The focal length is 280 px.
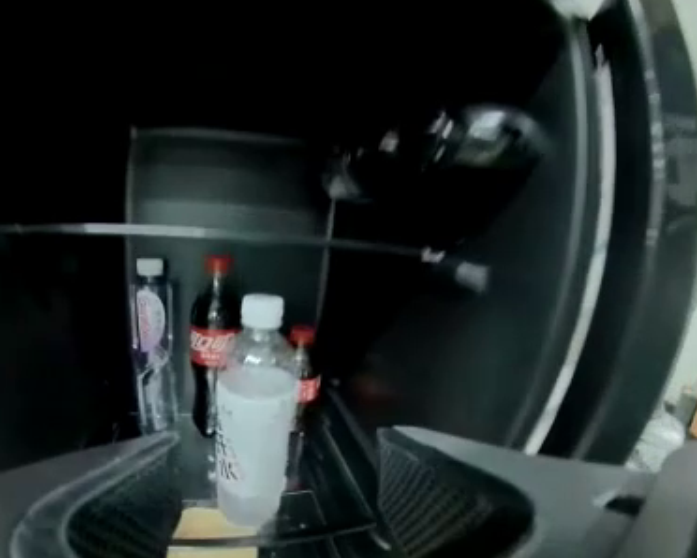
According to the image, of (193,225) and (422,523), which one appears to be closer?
(422,523)

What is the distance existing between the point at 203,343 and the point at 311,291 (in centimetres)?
16.4

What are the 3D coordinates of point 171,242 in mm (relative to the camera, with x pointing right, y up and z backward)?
(-215, 49, -303)

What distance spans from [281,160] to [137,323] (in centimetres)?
27.3

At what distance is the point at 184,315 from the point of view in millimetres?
317

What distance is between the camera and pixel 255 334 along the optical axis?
0.191m

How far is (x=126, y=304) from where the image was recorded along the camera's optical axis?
11.20 inches

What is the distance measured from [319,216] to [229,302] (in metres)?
0.165

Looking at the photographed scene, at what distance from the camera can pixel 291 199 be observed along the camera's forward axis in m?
0.358

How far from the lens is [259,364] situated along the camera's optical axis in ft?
0.615

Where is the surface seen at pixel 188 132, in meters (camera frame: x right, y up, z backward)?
(-0.191, 0.190, -0.296)

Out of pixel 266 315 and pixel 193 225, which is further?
pixel 193 225

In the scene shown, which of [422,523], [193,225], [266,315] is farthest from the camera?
[193,225]

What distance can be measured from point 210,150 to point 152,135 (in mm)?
77

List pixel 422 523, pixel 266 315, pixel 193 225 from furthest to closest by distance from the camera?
pixel 193 225 → pixel 266 315 → pixel 422 523

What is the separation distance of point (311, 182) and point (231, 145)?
0.114 metres

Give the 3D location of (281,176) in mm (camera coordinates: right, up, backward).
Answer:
(-82, 134, -349)

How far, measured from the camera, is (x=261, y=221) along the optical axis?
348 mm

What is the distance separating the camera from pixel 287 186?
0.354 metres

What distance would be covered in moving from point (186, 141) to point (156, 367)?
290mm

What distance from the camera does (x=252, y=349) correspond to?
18.8 cm

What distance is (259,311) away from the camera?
18.4 cm
